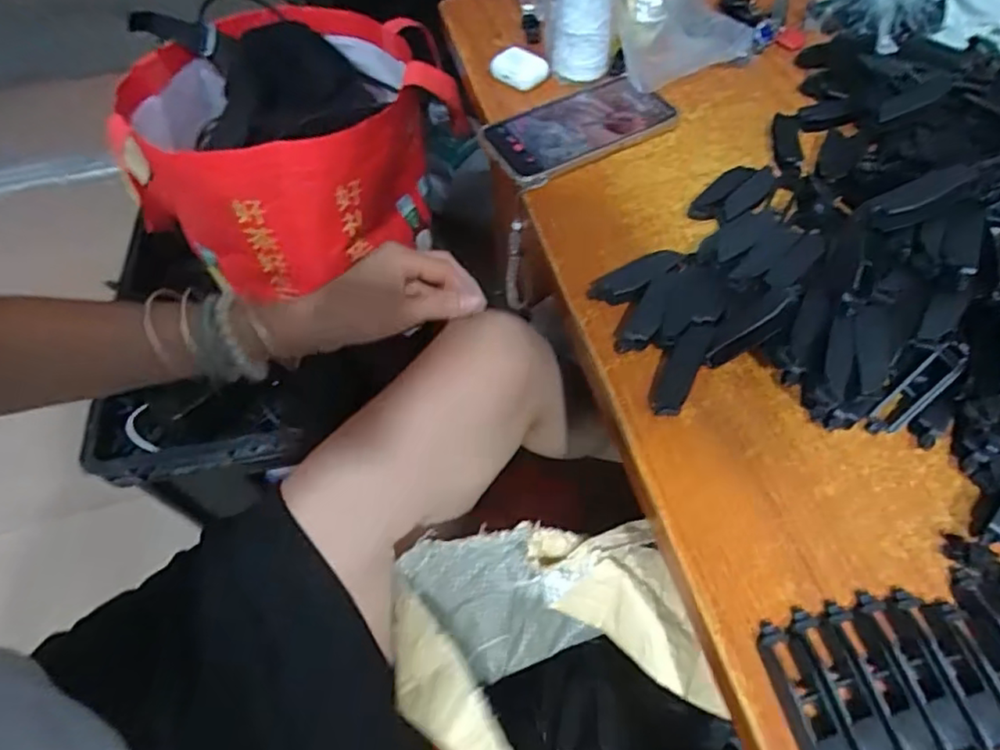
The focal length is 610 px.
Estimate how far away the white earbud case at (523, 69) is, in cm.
56.4
